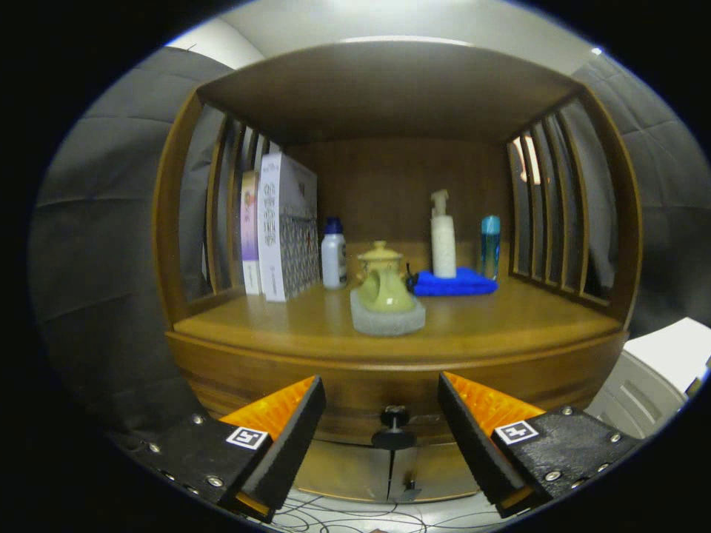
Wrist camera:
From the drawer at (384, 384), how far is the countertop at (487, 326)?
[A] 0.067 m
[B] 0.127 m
B
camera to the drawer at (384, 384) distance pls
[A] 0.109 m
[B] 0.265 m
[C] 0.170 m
C
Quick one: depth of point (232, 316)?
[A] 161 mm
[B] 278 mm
B
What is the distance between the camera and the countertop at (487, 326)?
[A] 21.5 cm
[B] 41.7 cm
A
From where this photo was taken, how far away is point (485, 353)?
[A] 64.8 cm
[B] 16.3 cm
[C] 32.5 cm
B
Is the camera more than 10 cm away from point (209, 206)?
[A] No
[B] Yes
B
